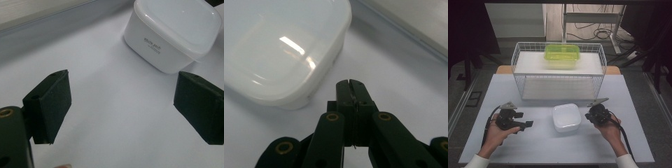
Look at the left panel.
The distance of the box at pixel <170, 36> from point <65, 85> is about five inches.
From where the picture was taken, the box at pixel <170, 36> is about seven inches away.
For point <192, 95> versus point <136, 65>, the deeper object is point <136, 65>.
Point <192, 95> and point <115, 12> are nine inches apart.
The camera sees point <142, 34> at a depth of eight inches.
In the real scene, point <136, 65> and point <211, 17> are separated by five inches, point to point.
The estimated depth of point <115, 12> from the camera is ten inches.
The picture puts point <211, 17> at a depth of nine inches.
